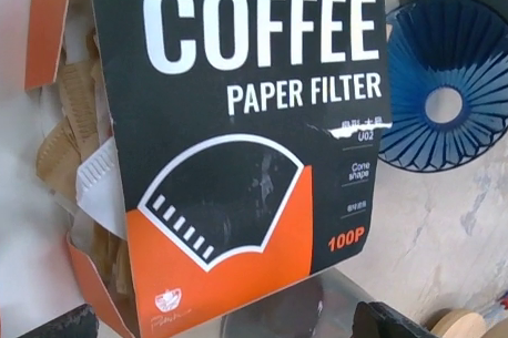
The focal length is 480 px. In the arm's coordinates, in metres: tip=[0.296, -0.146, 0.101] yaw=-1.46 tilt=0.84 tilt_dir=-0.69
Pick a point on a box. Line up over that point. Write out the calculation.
Box: at (250, 124)
Spot straight below the gripper: (176, 275)
Error right in the image ≈ 0.033 m
Error up in the image ≈ 0.053 m
Image right, in the arm's axes = (cos(yaw), sin(yaw)) = (cos(-1.46), sin(-1.46)) = (0.111, -0.994)
Image up, in the arm's axes = (-sin(yaw), cos(yaw)) = (0.994, 0.111)
Move = error right × image right + error up × image up = 0.033 × (0.111, -0.994) + 0.053 × (0.994, 0.111) = (0.056, -0.027) m
New position = tip + move = (0.296, -0.146) + (0.056, -0.027) = (0.352, -0.173) m
Length of the move = √(0.056² + (-0.027)²) = 0.062 m
Already lined up (within 0.02 m)? 0.062 ≥ 0.02, so no
